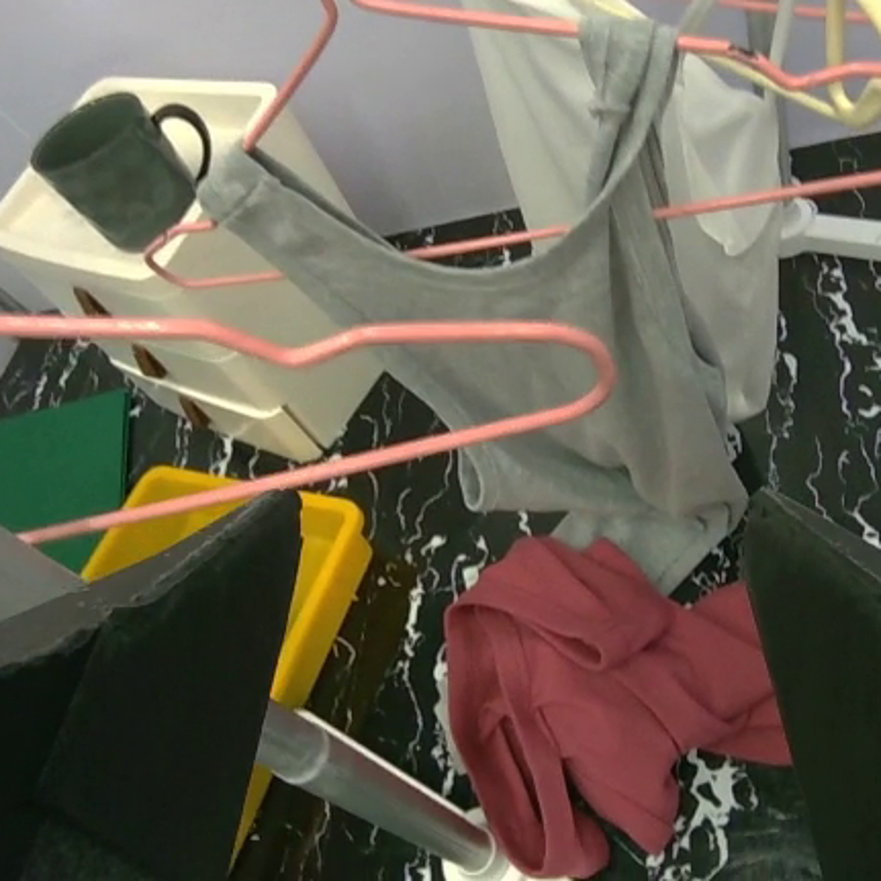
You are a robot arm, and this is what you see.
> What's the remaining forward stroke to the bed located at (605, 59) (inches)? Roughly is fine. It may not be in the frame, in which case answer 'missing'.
missing
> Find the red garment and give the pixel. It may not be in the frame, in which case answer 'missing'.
(579, 698)
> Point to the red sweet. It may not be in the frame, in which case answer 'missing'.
missing
